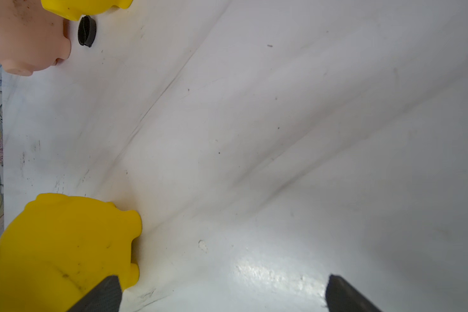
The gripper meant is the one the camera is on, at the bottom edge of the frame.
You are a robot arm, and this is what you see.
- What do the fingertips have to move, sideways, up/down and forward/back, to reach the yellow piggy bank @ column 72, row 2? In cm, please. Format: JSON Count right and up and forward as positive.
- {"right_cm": -13.6, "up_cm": 12.7, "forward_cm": 17.1}
